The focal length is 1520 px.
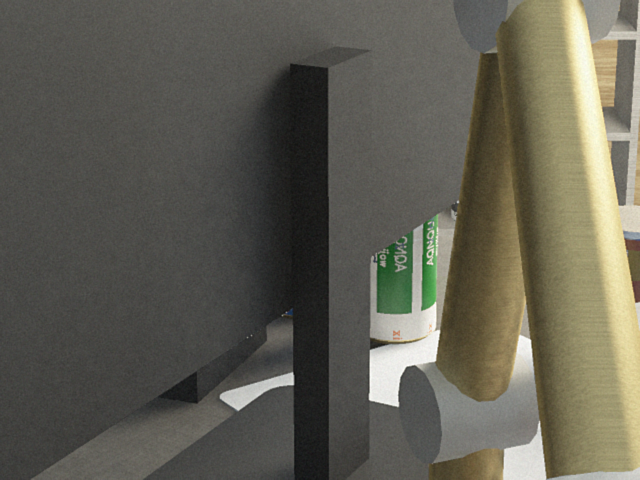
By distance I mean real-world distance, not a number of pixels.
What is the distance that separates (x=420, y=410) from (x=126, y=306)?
178mm

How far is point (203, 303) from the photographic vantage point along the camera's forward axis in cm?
83.0

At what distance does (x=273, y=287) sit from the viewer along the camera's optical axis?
0.90 meters

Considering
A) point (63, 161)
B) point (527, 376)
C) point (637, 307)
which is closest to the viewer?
point (63, 161)

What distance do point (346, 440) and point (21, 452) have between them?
296 mm

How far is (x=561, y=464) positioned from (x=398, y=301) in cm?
64.3

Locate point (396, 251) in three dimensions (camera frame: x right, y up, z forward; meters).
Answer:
(0.059, -0.009, 1.171)

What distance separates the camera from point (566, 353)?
565mm

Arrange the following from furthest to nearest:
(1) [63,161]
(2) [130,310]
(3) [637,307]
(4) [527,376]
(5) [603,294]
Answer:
(3) [637,307]
(4) [527,376]
(2) [130,310]
(1) [63,161]
(5) [603,294]

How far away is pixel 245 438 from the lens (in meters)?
1.02

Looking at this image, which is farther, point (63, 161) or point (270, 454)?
point (270, 454)

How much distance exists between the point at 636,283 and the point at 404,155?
0.724 feet

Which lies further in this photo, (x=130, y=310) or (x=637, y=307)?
(x=637, y=307)

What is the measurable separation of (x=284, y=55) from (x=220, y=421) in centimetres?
31.5

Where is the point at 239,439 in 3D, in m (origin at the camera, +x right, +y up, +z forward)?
(-0.054, -0.134, 1.019)

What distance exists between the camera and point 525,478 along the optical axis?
987 millimetres

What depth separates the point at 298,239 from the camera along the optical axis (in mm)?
903

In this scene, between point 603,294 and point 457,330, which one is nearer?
point 603,294

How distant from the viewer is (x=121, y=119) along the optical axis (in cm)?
73.6

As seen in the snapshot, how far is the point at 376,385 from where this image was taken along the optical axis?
1.13m

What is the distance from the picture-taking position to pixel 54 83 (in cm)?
68.7

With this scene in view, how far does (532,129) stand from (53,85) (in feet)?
0.71

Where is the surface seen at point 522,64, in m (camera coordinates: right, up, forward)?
(0.089, 0.077, 0.666)
